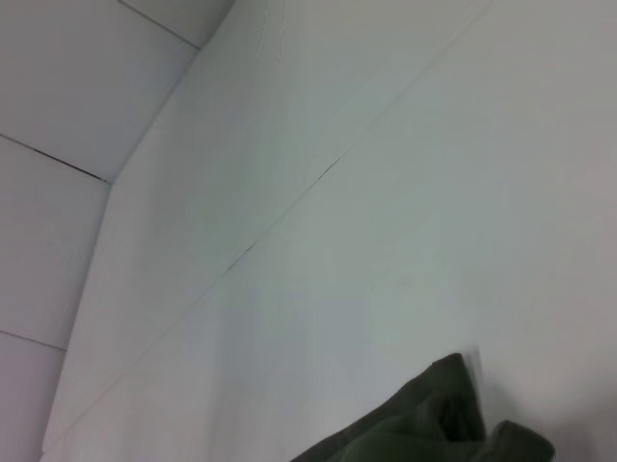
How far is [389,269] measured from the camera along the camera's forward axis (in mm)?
348

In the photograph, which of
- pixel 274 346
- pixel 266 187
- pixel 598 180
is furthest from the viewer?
pixel 266 187

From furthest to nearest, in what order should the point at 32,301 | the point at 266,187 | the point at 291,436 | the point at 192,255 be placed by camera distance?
the point at 32,301, the point at 192,255, the point at 266,187, the point at 291,436

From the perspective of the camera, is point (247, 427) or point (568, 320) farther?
point (247, 427)

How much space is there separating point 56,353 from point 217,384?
656 millimetres

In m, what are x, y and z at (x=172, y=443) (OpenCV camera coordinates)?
(-0.122, 0.180, 0.507)

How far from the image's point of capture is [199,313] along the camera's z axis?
0.576 meters

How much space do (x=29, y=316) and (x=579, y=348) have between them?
3.272 feet

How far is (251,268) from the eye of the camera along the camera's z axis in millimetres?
516

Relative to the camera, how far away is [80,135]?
1.167m

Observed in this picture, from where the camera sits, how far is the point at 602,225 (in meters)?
0.242

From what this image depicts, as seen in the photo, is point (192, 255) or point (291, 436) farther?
point (192, 255)

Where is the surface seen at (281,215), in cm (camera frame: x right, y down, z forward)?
(-2.9, -1.6, 50.8)

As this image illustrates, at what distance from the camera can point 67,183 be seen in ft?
3.931

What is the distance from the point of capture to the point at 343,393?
338 millimetres

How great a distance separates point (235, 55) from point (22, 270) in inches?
22.09

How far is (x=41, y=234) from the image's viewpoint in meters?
1.112

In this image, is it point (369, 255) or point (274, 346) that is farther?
point (274, 346)

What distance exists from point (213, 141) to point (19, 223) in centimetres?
53.4

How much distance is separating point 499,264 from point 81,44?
3.139 ft

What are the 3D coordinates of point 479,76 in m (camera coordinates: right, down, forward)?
(0.099, -0.094, 0.352)

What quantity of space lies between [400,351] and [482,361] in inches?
2.22

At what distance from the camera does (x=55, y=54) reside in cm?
103.4
